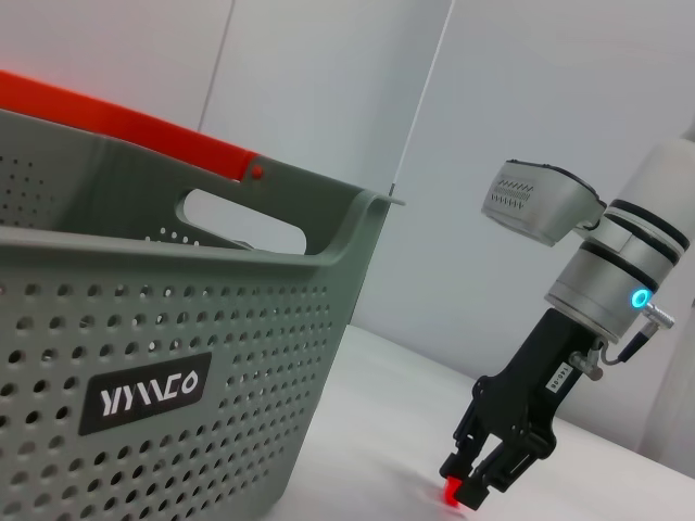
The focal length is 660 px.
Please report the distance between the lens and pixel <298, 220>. Roughly 0.425 metres.
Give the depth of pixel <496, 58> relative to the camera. Estimated at 0.850 metres.
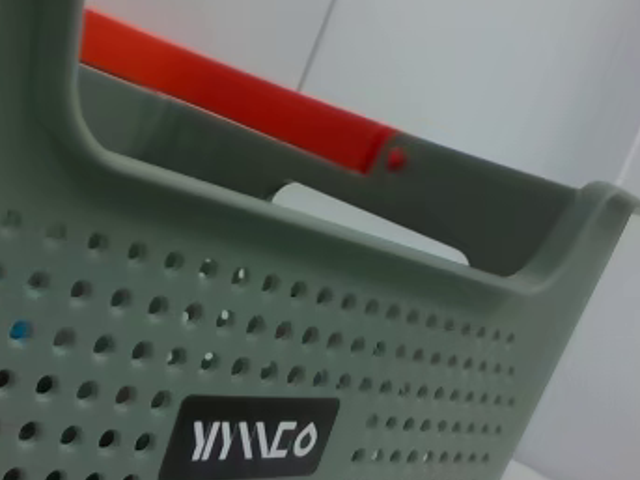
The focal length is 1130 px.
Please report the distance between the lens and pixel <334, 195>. Roughly 0.501 metres.
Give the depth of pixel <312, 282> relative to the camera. Estimated at 0.265 metres.
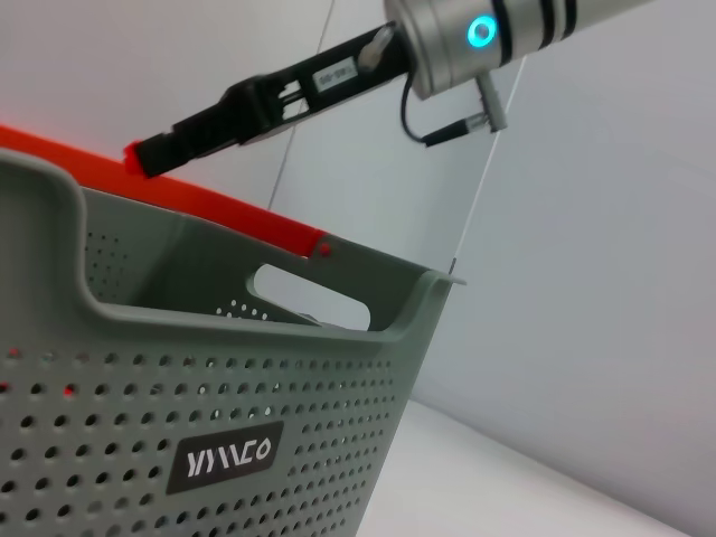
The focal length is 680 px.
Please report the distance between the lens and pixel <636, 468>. Roughly 0.811 metres.
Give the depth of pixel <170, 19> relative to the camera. Estimated at 0.479 metres.
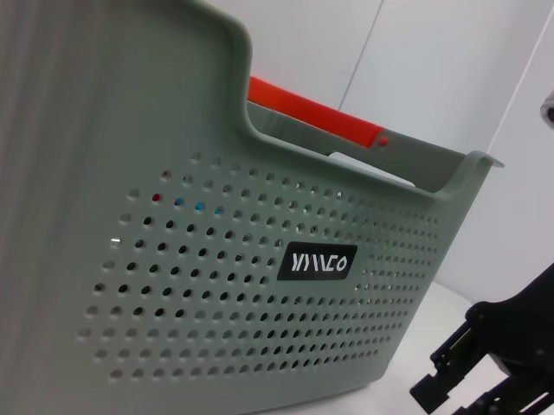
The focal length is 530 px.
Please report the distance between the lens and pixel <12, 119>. Roughly 0.184 metres.
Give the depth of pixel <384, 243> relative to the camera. Estimated at 0.324 metres.
